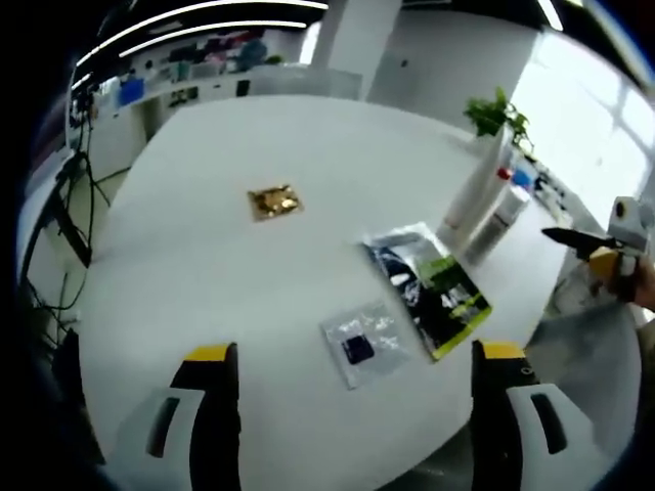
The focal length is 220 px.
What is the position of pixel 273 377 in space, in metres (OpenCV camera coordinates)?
(-0.057, 0.095, 0.137)

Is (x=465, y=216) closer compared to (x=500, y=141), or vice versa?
(x=500, y=141)

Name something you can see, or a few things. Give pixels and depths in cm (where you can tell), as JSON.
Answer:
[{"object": "clear packet", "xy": [361, 343]}, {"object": "gold packet", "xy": [272, 202], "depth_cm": 26.4}]

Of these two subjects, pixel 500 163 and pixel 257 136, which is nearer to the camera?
pixel 500 163

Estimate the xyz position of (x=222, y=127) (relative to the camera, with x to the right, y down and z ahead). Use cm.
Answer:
(-31.8, -31.4, 41.3)

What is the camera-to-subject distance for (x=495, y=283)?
0.859ft

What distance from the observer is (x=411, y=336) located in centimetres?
18.6

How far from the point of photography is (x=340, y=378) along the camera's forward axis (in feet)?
0.490

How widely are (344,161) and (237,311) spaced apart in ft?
1.063

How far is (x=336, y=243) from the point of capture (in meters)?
0.241

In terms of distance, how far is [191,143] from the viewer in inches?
13.33

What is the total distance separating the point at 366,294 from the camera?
0.207m

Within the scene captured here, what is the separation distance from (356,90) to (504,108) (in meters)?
1.311

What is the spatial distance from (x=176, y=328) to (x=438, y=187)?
0.477 metres

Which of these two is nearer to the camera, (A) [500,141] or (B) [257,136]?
(A) [500,141]

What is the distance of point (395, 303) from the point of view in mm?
206

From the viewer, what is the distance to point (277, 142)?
38.8cm

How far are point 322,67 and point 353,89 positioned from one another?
789 millimetres
